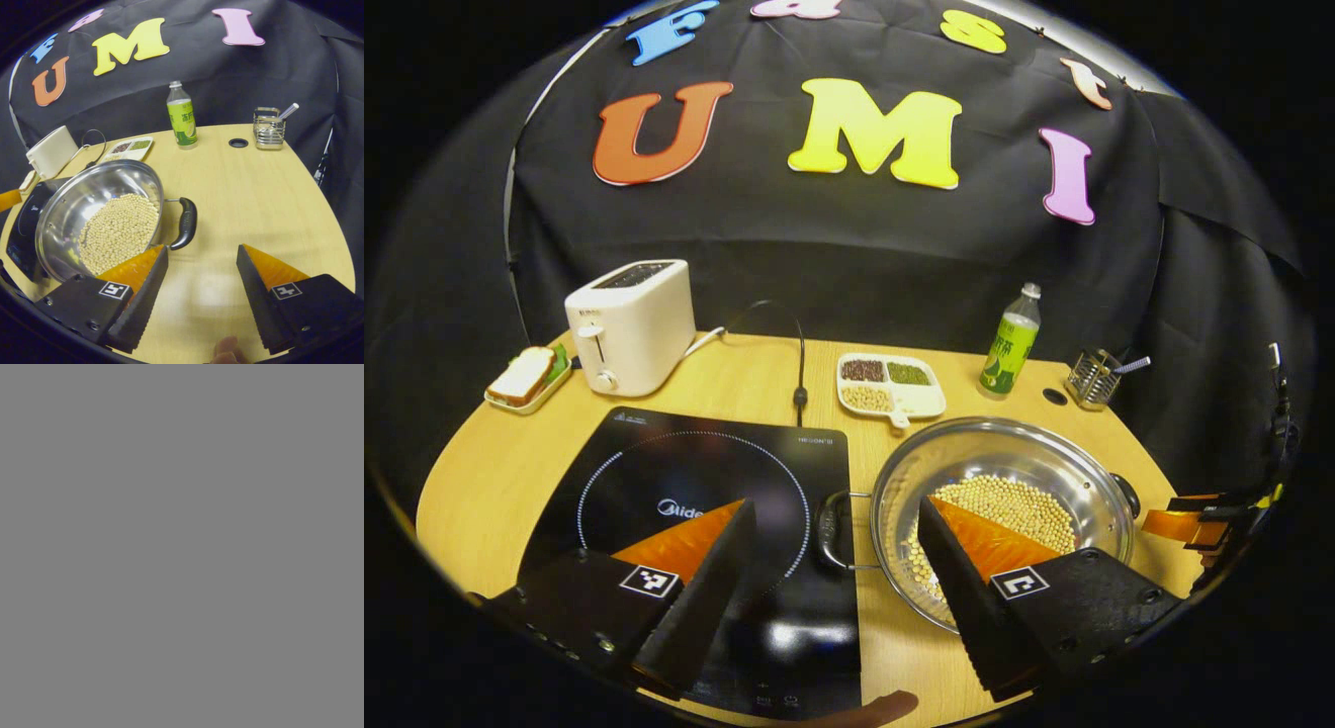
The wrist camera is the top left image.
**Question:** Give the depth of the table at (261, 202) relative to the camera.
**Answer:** about 0.261 m

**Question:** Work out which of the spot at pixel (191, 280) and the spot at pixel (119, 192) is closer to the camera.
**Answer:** the spot at pixel (191, 280)

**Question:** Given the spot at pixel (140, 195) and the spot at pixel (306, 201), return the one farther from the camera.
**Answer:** the spot at pixel (140, 195)

